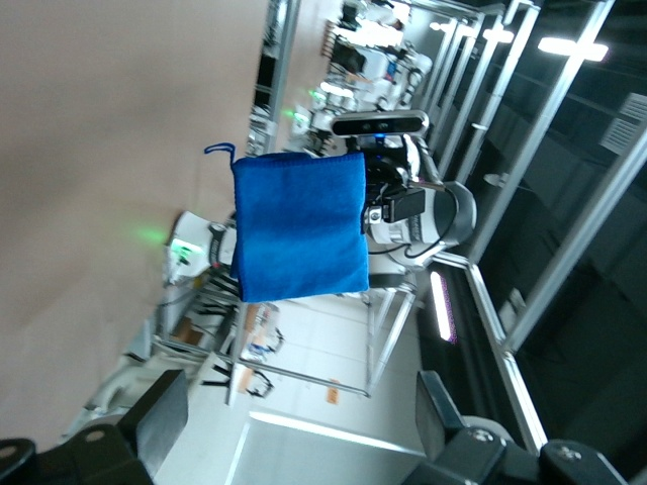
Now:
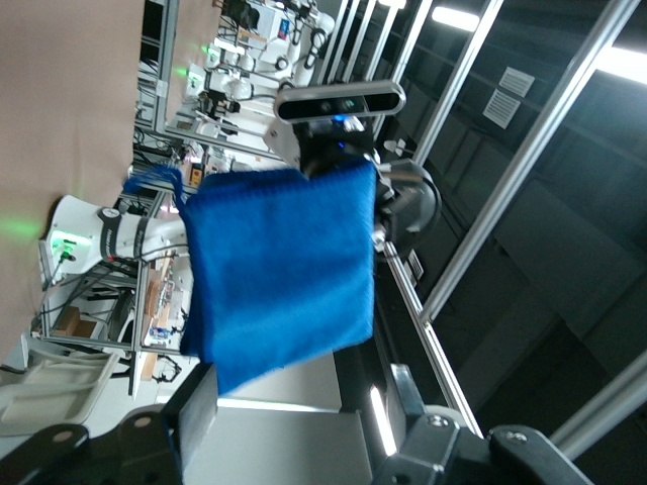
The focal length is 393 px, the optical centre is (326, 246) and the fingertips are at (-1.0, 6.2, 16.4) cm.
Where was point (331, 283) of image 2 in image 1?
[324, 230]
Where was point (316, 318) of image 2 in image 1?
[320, 263]
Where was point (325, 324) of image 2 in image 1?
[327, 270]
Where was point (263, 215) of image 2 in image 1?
[282, 179]
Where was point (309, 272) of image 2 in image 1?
[309, 219]
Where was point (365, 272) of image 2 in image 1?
[355, 231]
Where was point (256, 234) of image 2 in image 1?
[276, 190]
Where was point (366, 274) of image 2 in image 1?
[355, 233]
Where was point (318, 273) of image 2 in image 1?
[316, 222]
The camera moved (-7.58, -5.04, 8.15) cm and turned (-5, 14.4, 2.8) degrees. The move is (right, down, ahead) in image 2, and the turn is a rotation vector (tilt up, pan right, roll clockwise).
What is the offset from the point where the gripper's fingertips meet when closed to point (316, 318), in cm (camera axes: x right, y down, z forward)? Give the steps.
Same point in image 1: (320, 263)
Lens distortion: small
Without the rotation = (320, 263) rotated by (5, -14.4, -2.8) degrees = (219, 231)
Parallax in x = 219 − 316 = -97 px
Pixels from centre = 219 − 326 = -107 px
Depth = (focal length × move right − pixels from centre × move ahead) / parallax = (393 × (-7.58) − (-107) × 8.15) / (-97) = (-2978.94 − (-872.05)) / (-97) = -2106.89 / (-97) = 21.7 cm
Right of the camera = (x − centre x) × depth / focal length = (316 − 326) × 21.7 / 393 = -0.6 cm
Down from the camera = (y − centre y) × depth / focal length = (318 − 246) × 21.7 / 393 = 4.0 cm
Offset = (right, down, depth) − fingertips = (-0.6, 4.0, 21.7) − (-1.0, 6.2, 16.4) = (0.4, -2.2, 5.3) cm
Would closing now pinch that exact spot? no
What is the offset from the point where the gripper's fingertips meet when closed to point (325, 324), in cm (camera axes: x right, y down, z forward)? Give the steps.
Same point in image 1: (327, 270)
Lens distortion: small
Without the rotation = (327, 270) rotated by (5, -14.4, -2.8) degrees = (227, 238)
Parallax in x = 227 − 325 = -98 px
Pixels from centre = 227 − 326 = -99 px
Depth = (focal length × move right − pixels from centre × move ahead) / parallax = (393 × (-7.58) − (-99) × 8.15) / (-98) = (-2978.94 − (-806.85)) / (-98) = -2172.09 / (-98) = 22.2 cm
Right of the camera = (x − centre x) × depth / focal length = (325 − 326) × 22.2 / 393 = -0.1 cm
Down from the camera = (y − centre y) × depth / focal length = (324 − 246) × 22.2 / 393 = 4.4 cm
Offset = (right, down, depth) − fingertips = (-0.1, 4.4, 22.2) − (-1.0, 6.2, 16.4) = (0.9, -1.8, 5.8) cm
Would closing now pinch that exact spot? no
